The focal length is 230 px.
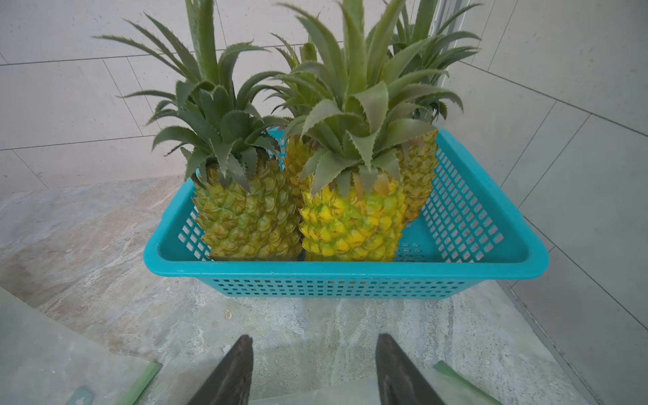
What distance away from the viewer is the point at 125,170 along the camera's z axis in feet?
1.522

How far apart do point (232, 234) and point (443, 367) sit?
24.3 centimetres

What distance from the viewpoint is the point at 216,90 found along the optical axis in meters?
0.151

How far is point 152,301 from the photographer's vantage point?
0.291m

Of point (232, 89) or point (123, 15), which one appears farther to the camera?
point (123, 15)

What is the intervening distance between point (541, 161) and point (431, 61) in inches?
7.45

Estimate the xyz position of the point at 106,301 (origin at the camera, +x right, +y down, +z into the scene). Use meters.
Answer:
(-0.268, 0.104, 0.293)

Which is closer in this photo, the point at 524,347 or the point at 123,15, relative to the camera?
the point at 524,347

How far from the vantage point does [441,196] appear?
31.5 cm

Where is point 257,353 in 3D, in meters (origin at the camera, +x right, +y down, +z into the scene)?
(-0.061, 0.140, 0.245)

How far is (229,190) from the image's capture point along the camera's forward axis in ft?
0.653

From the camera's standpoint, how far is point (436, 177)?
331 millimetres

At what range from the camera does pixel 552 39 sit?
0.253m

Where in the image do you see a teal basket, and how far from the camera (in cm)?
(343, 270), 18.6 cm

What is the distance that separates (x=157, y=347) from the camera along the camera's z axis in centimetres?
25.3

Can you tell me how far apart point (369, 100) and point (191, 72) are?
13.0cm

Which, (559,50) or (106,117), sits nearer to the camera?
(559,50)

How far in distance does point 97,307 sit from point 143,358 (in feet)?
0.349
